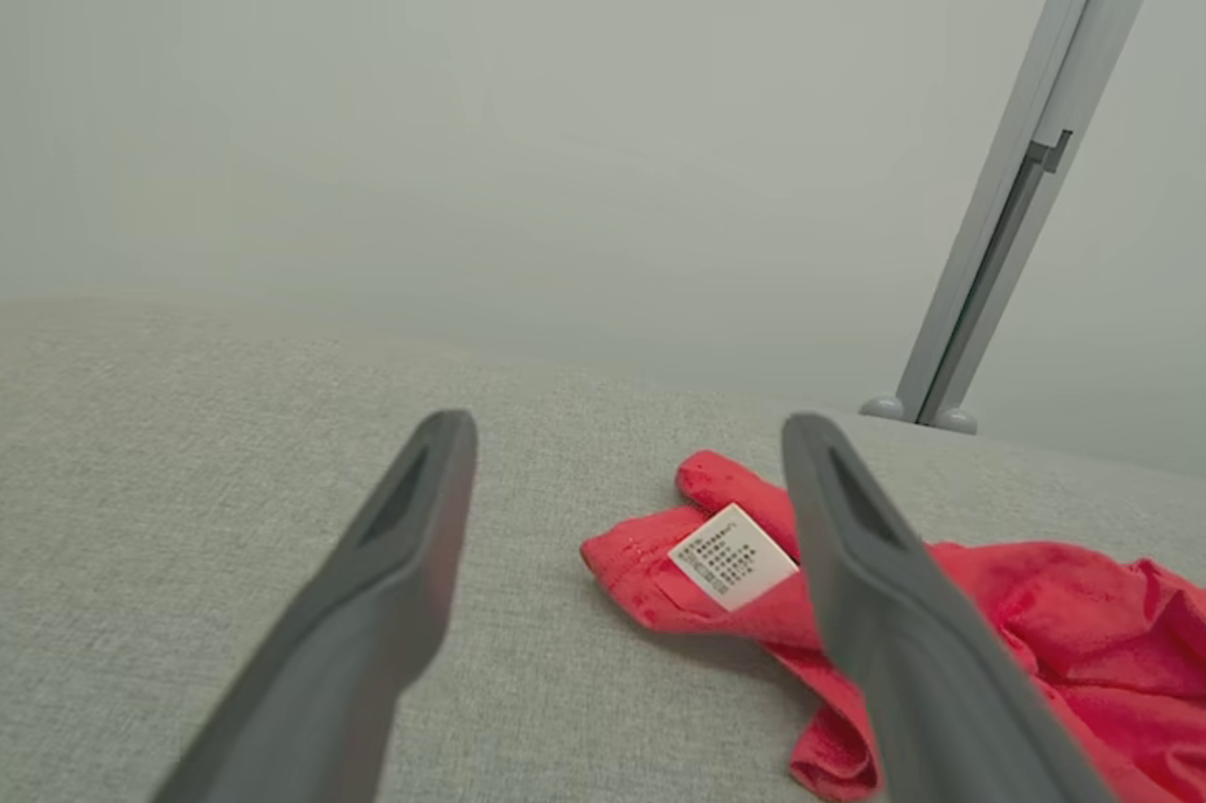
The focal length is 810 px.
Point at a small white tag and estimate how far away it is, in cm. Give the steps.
Position in the image: (731, 559)
Endpoints: (699, 526), (763, 592)
Size in pixels = sqrt((763 - 699)^2 + (592 - 526)^2) = 92 px
Real size ≈ 2.9 cm
Depth = focal length * real size / size in pixels = 810 * 2.9 / 92 = 25.5 cm
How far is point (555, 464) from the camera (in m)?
0.348
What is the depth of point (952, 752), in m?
0.062
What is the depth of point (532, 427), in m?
0.372
